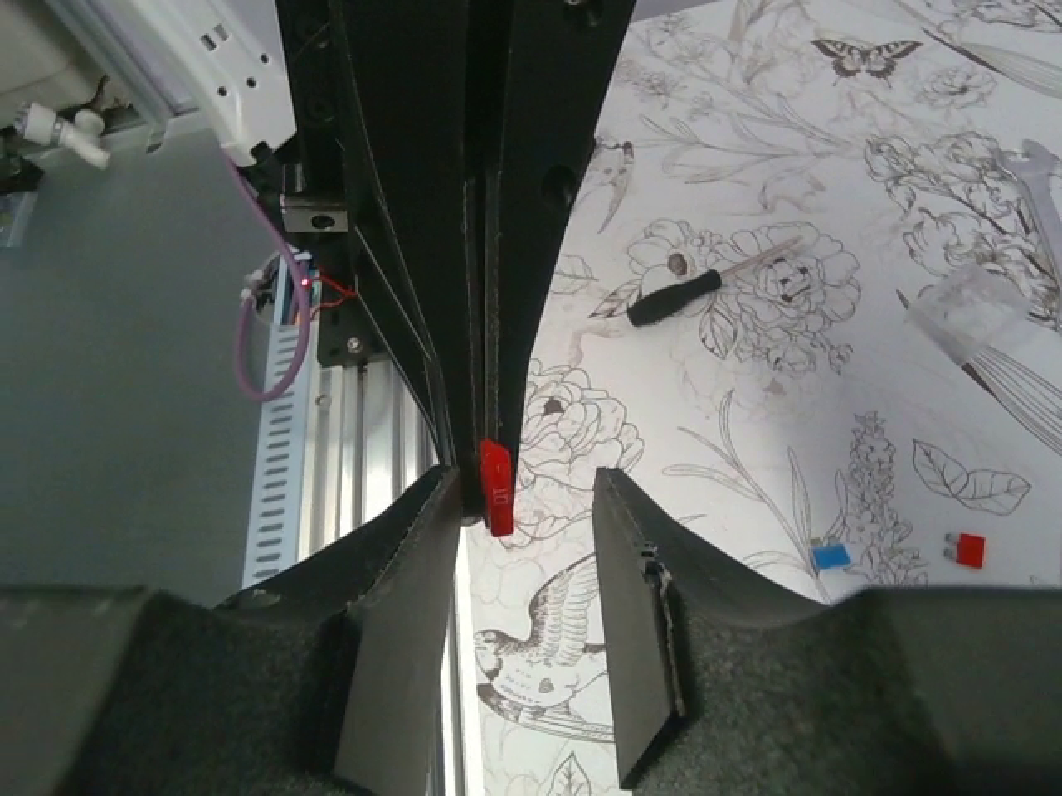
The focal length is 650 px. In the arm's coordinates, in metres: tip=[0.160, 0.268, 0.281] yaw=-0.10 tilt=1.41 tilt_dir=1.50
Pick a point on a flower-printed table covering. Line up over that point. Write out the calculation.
Flower-printed table covering: pixel (794, 423)
Where the gripper would land: (511, 480)
Offset right in the image ≈ 0.134 m
Offset up in the image ≈ 0.146 m
Image right, in the arm's axes = (cos(yaw), sin(yaw)) = (cos(-0.10), sin(-0.10)) = (0.995, -0.100)
Image up, in the arm's axes = (-sin(yaw), cos(yaw)) = (0.100, 0.995)
Move = offset right × image right + offset up × image up = 0.134 × (0.995, -0.100) + 0.146 × (0.100, 0.995) = (0.148, 0.132) m
Goal = tip + move = (0.160, 0.268) + (0.148, 0.132) = (0.308, 0.400) m
Distance to move = √(0.148² + 0.132²) = 0.198 m
Lined up to begin with (within 0.02 m)? 0.198 ≥ 0.02, so no
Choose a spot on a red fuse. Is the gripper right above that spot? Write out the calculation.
Red fuse: pixel (964, 548)
Where the gripper would land: (511, 480)
Offset right in the image ≈ 0.212 m
Offset up in the image ≈ 0.056 m (measured in the arm's xy plane; from this camera angle, the point appears below the landing spot)
Image right, in the arm's axes = (cos(yaw), sin(yaw)) = (cos(-0.10), sin(-0.10)) = (0.995, -0.100)
Image up, in the arm's axes = (-sin(yaw), cos(yaw)) = (0.100, 0.995)
Move = offset right × image right + offset up × image up = 0.212 × (0.995, -0.100) + 0.056 × (0.100, 0.995) = (0.217, 0.035) m
Goal = tip + move = (0.160, 0.268) + (0.217, 0.035) = (0.377, 0.303) m
Distance to move = √(0.217² + 0.035²) = 0.220 m
Lined up (within 0.02 m)? 0.220 ≥ 0.02, so no
